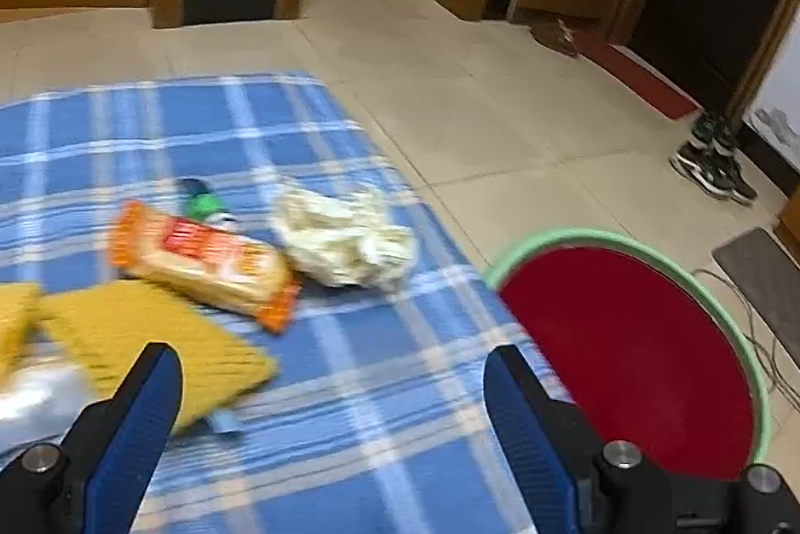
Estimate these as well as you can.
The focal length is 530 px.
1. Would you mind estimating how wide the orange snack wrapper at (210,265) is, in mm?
39 mm
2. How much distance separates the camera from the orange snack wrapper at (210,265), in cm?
24.5 cm
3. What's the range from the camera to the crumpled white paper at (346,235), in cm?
25.2 cm
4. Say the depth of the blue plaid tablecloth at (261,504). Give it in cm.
18.7 cm
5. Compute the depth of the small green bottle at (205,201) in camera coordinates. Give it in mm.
285 mm
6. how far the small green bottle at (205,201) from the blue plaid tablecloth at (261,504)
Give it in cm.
16.4 cm
